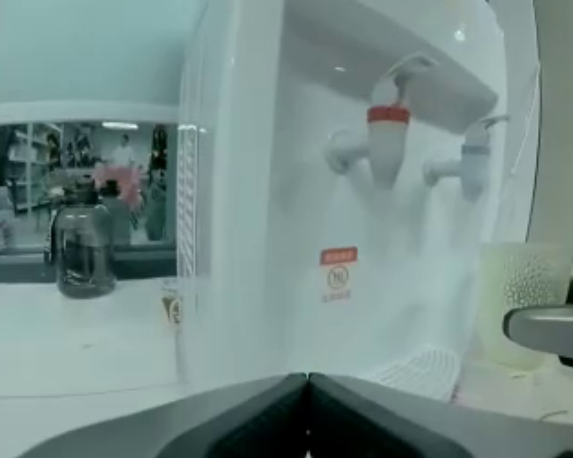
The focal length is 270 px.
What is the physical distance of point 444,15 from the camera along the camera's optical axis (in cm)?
16.8

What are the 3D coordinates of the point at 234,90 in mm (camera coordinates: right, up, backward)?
(-26, 67, -125)

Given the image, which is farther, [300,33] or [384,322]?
[384,322]

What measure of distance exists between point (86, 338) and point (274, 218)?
41.6 cm

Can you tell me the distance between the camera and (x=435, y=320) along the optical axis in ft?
0.900

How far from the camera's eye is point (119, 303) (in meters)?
0.494

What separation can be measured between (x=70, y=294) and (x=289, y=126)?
56.1 centimetres

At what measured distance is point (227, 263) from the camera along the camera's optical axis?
0.137 m

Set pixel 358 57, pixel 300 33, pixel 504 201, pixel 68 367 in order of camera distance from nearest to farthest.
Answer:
pixel 300 33, pixel 358 57, pixel 68 367, pixel 504 201

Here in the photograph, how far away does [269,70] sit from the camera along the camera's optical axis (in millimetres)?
130

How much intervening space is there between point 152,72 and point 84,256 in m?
0.495

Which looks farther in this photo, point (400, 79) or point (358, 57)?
point (358, 57)

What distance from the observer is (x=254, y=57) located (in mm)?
126

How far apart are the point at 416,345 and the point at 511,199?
1197mm

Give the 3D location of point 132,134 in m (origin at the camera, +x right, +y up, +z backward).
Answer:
(-0.462, 0.284, -0.753)

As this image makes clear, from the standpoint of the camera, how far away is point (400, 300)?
24.3cm

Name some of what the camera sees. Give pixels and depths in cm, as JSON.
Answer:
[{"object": "red-topped tap", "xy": [389, 135], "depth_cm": 14.6}]

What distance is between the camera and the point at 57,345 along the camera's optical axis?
349 mm
